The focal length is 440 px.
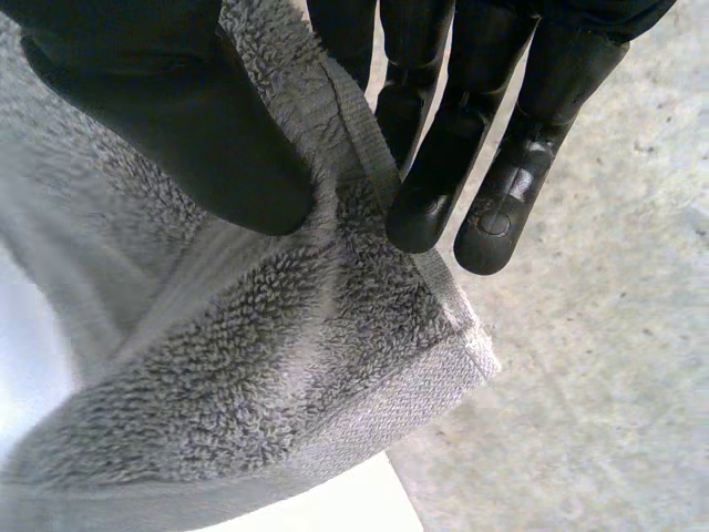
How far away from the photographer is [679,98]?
1.865 ft

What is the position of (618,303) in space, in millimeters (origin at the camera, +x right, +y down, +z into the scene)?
(371, 56, 600)

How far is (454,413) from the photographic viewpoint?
69.5 cm

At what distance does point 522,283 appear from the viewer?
0.652 m

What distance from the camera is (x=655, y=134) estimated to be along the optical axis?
58.0 centimetres

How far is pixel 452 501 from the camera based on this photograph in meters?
0.695

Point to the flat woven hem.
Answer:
(443,300)

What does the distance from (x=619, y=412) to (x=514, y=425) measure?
5.63 inches

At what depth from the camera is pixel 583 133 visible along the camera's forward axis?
2.025ft

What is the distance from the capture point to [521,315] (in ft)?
2.144

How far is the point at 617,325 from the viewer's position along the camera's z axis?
1.972ft

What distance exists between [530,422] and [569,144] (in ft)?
1.356

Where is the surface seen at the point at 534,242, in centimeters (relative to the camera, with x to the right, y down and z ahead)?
(27.2, -3.0, 64.5)

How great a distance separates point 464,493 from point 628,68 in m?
0.673

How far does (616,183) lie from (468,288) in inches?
9.96
